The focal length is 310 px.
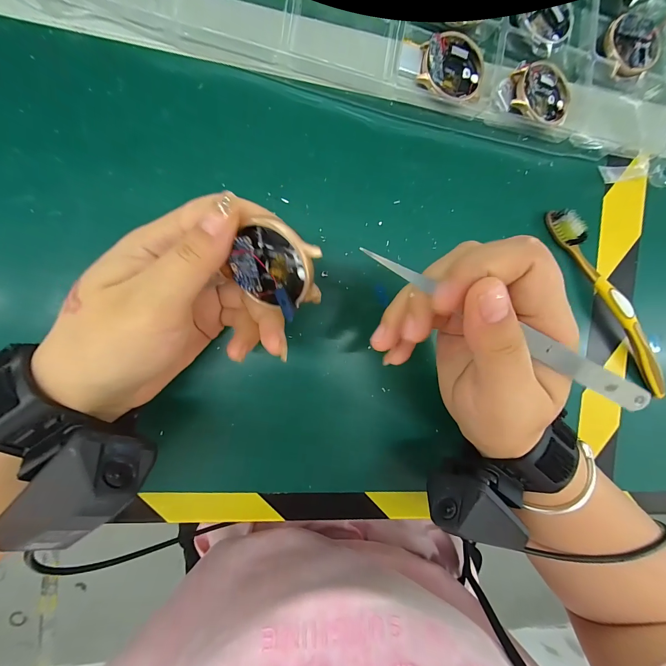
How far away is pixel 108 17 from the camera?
0.183 meters

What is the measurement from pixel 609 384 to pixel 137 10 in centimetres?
31.9

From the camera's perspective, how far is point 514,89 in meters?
0.221

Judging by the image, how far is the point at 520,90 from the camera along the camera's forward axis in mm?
219

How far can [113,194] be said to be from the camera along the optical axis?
0.626 ft

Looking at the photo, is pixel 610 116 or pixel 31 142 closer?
pixel 31 142

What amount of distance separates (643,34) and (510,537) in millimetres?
384

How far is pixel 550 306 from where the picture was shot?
0.394ft

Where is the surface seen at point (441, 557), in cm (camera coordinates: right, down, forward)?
(11.2, 23.2, 31.7)

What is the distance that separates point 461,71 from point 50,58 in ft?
0.868

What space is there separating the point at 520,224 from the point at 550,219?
0.022 m

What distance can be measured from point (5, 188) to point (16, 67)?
7.2 cm

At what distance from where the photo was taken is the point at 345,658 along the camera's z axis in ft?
0.491

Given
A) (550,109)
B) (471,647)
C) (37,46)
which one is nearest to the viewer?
(471,647)

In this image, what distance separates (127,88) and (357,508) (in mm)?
329

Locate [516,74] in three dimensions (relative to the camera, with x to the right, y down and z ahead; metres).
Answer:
(0.131, -0.185, 0.220)

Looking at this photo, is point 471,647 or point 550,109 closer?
point 471,647

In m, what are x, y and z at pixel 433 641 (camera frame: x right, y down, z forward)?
(0.048, 0.147, 0.147)

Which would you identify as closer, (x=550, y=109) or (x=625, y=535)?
(x=625, y=535)

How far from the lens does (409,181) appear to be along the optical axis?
0.724 ft

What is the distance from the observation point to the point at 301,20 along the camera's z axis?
0.201 metres

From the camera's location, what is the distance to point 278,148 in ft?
0.676

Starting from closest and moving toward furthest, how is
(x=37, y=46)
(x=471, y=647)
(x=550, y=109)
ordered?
(x=471, y=647) → (x=37, y=46) → (x=550, y=109)
